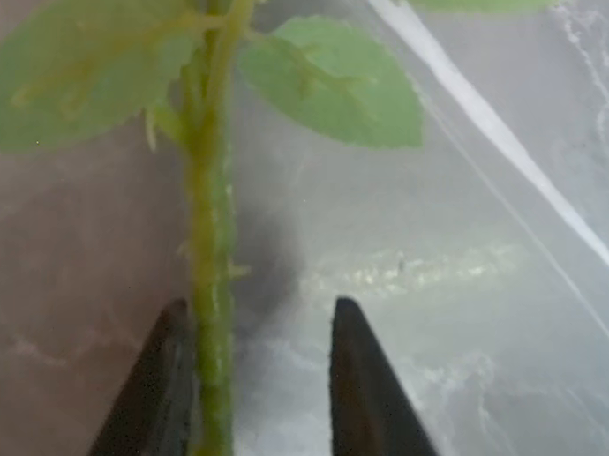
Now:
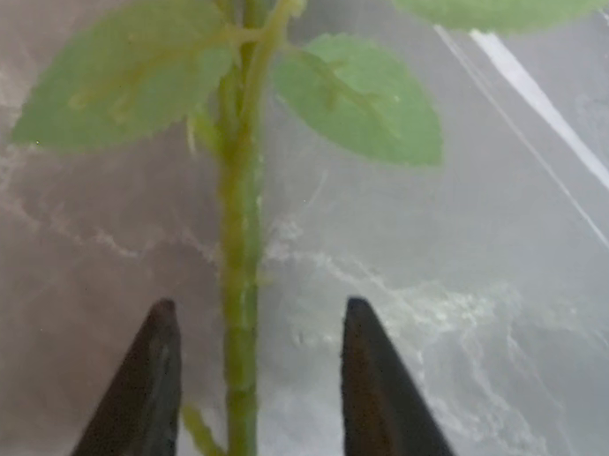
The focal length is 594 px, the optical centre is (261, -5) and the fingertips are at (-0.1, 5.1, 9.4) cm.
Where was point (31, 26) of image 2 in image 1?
out of view
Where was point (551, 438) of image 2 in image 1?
out of view
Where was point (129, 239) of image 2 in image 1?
[55, 346]
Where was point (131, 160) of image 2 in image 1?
[56, 252]
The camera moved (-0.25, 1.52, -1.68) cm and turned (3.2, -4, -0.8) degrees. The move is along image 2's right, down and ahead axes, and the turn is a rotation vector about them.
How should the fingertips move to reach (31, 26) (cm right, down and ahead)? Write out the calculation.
In image 1: out of view, so can't triangulate
Estimated depth: about 11.3 cm
Right of the camera = (x - centre x) * depth / focal length = (31 - 261) * 11.3 / 594 = -4.4 cm
Down from the camera = (y - centre y) * depth / focal length = (26 - (-5)) * 11.3 / 594 = 0.6 cm
Offset = (right, down, depth) - fingertips = (-4.4, 0.6, 11.3) - (-0.1, 5.1, 9.4) = (-4.3, -4.5, 1.9) cm
Between the fingers? no
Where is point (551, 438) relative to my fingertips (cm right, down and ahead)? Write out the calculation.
In image 1: out of view, so can't triangulate
Estimated depth: about 12.5 cm
Right of the camera: about 6.1 cm
Down from the camera: about 8.8 cm
Offset = (right, down, depth) - fingertips = (6.1, 8.8, 12.5) - (-0.1, 5.1, 9.4) = (6.2, 3.7, 3.1) cm
Between the fingers? no
